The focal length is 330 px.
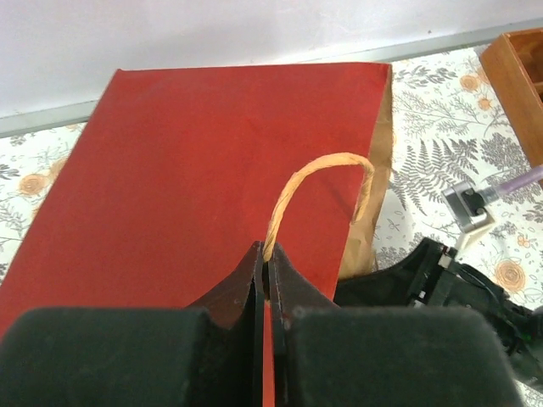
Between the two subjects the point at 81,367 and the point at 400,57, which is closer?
the point at 81,367

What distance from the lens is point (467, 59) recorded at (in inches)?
19.77

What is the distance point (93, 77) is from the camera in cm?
41.2

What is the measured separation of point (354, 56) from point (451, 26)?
0.560 feet

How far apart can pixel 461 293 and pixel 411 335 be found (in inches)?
10.87

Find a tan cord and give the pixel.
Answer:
[318, 165]

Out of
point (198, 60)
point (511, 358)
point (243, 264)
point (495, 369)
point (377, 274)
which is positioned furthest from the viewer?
point (198, 60)

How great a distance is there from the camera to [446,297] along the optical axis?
261mm

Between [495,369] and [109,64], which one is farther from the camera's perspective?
[109,64]

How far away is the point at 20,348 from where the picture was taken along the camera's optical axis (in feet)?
0.10

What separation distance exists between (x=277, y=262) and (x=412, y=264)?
210 mm

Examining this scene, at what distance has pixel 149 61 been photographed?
41.4cm

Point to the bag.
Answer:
(187, 170)

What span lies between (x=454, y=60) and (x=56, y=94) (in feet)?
1.87

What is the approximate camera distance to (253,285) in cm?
9.5

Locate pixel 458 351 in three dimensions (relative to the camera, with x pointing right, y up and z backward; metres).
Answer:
(0.018, -0.014, -0.030)

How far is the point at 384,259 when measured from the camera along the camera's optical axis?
39.7 centimetres

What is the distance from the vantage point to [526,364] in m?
0.23

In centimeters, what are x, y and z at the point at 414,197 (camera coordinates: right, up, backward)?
(19.0, 0.7, -42.4)
